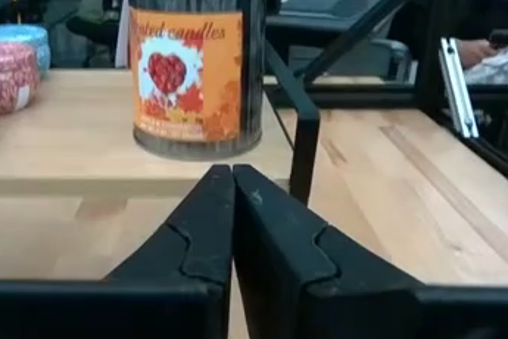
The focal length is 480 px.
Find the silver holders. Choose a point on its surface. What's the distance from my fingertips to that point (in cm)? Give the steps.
Where the fingertips would meet: at (228, 186), depth ≈ 11.0 cm
Silver holders: at (198, 58), depth ≈ 23.8 cm
Ahead = object depth - fingertip depth = 23.8 - 11.0 = 12.8 cm
Right of the fingertips ≈ -0.3 cm
Down from the fingertips ≈ -4.1 cm
Total distance = sqrt(ahead^2 + right^2 + down^2) = sqrt(12.8^2 + (-0.3)^2 + (-4.1)^2) = 13.4 cm
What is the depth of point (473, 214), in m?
0.47
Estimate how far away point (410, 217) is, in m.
0.46
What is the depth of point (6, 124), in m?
0.30
